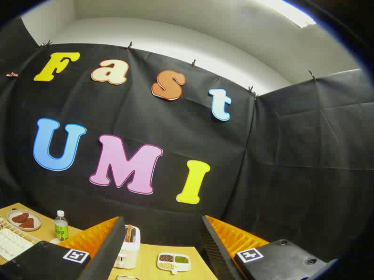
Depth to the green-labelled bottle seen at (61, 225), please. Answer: Close to 0.344 m.
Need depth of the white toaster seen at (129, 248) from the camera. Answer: I'd estimate 0.370 m.
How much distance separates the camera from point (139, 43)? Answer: Roughly 0.980 m.
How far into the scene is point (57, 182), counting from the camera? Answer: It's about 0.573 m away.
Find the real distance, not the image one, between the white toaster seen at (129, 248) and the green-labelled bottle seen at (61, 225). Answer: I'd say 0.290 m.
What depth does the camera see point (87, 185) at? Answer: The camera is 0.641 m from point (87, 185).
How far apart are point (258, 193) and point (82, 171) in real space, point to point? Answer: Around 1.038 m, point to point.
